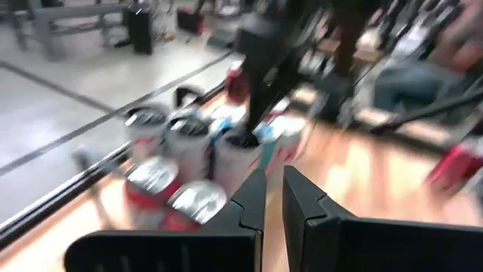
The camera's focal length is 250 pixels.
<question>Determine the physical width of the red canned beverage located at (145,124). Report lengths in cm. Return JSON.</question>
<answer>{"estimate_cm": 4.8}</answer>
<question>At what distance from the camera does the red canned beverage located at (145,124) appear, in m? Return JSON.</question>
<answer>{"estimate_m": 0.302}</answer>
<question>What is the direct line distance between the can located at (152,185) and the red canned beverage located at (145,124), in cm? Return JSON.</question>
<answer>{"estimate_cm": 8.0}</answer>
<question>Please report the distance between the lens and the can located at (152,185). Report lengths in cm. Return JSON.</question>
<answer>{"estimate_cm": 26.6}</answer>
